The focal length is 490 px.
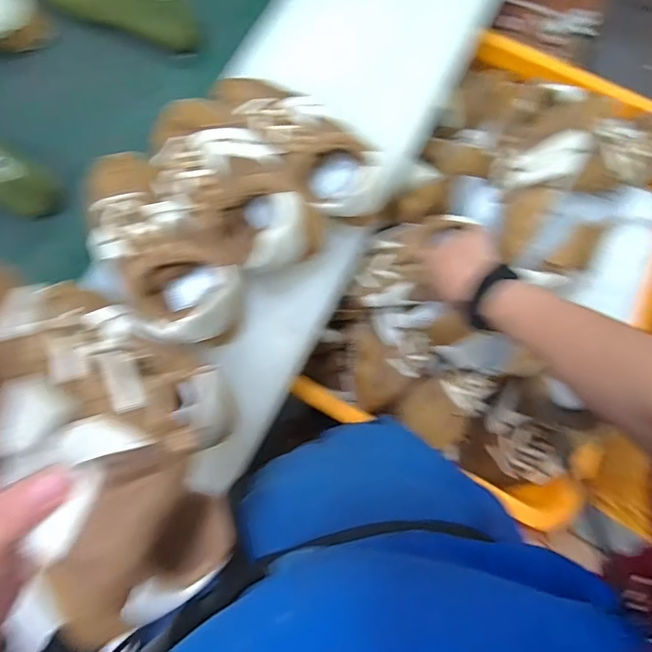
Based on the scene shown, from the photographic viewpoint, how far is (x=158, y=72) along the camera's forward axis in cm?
62.6

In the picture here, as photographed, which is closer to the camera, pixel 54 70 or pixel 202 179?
pixel 202 179

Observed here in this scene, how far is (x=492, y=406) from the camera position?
63.9 centimetres

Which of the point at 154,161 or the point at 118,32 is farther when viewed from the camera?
the point at 118,32

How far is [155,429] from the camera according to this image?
0.218 metres

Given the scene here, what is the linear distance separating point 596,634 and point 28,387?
0.220 meters

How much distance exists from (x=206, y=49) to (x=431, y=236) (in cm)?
40.5

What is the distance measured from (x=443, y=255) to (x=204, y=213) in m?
0.246

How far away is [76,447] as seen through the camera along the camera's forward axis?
0.197m

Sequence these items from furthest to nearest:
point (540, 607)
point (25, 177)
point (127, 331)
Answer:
point (25, 177) → point (127, 331) → point (540, 607)

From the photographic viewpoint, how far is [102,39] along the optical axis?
608 mm

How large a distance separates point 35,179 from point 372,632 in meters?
0.555

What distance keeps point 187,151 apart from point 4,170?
21.2cm

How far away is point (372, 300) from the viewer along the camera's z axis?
1.910 feet

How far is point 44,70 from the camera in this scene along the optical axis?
0.615 metres

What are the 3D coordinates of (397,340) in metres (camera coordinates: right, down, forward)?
(0.088, 0.013, 0.611)

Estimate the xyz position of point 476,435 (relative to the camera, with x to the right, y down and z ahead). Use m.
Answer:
(0.192, 0.133, 0.656)

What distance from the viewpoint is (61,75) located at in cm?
61.7

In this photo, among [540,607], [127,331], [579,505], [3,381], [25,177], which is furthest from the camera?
[579,505]

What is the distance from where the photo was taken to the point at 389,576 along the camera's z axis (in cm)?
21.5

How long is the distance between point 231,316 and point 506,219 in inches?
12.79

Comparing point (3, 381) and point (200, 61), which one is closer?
point (3, 381)

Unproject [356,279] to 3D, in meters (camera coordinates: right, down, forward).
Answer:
(0.036, -0.059, 0.585)
